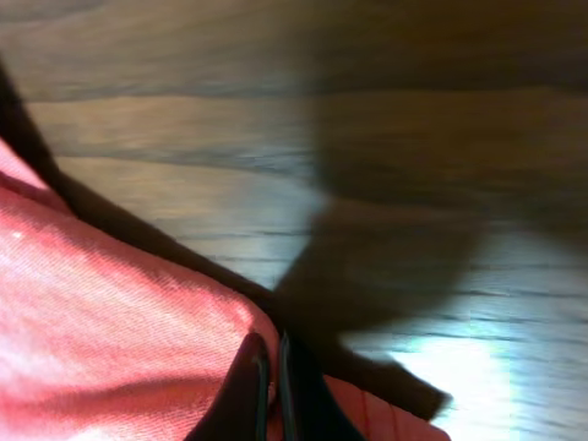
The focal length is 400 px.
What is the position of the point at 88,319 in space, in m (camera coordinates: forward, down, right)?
(0.106, 0.027, -0.057)

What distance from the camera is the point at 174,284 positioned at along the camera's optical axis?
0.094m

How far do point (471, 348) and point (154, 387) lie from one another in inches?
3.25

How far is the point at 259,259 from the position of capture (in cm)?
9.1

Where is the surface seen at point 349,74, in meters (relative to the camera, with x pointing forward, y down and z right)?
(0.068, -0.025, 0.009)

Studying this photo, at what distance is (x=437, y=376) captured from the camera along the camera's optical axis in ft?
0.290

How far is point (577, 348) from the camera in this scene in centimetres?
7.6

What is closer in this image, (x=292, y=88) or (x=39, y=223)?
(x=292, y=88)

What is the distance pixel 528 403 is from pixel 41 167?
129mm

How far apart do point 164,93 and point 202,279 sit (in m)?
0.043

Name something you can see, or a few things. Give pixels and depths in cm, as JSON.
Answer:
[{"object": "red cloth", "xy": [128, 331], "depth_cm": 10.4}]

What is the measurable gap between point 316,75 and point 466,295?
0.050m

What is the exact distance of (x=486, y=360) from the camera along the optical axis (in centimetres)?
8.3

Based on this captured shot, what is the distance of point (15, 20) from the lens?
0.085 meters

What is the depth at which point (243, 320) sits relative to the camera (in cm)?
9.3

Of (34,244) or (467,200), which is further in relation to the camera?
(34,244)

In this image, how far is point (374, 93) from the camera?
0.068 m
